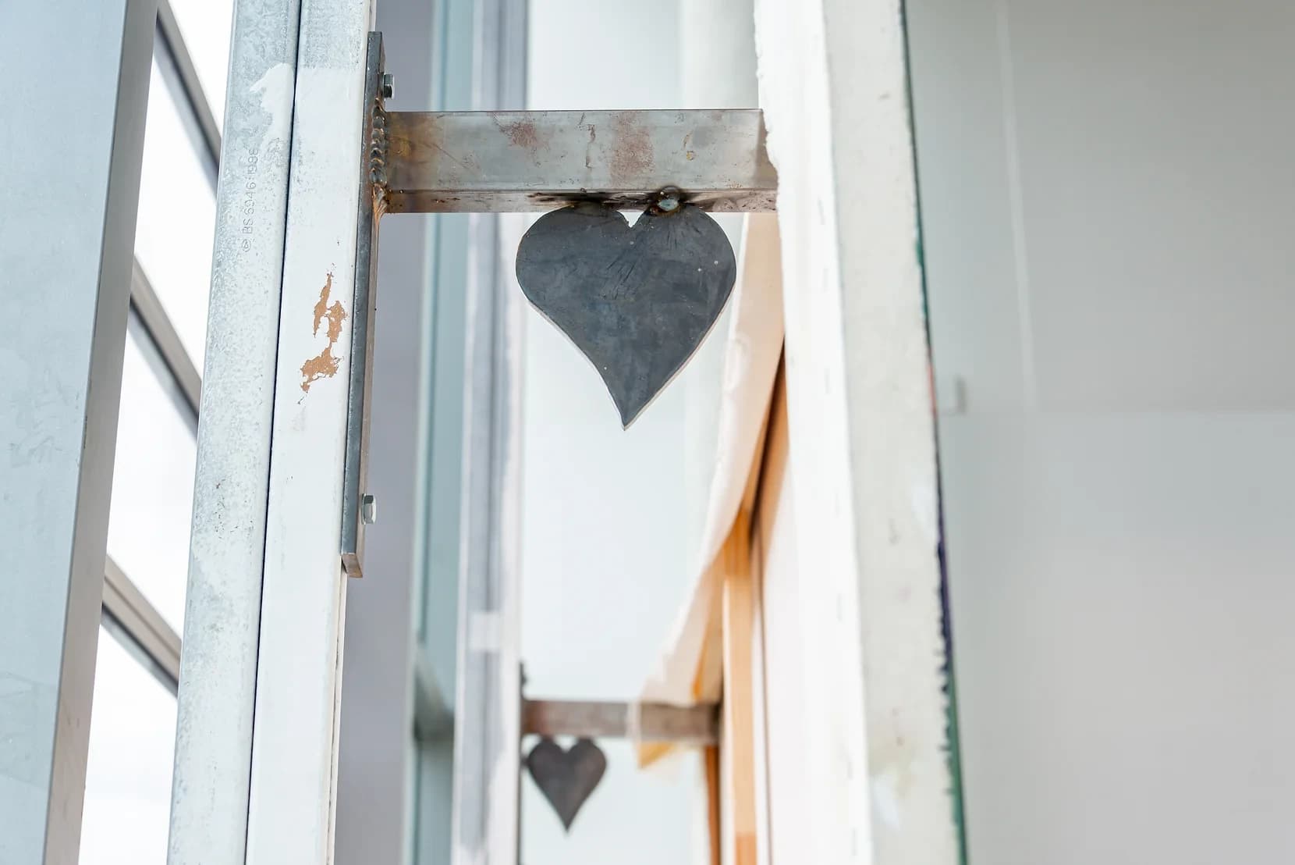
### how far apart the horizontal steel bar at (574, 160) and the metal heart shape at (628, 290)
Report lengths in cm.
Approximately 7.4 cm

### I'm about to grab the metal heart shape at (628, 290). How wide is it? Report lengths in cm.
Approximately 11.0 cm

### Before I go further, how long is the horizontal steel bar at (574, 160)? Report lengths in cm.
Approximately 20.1 cm

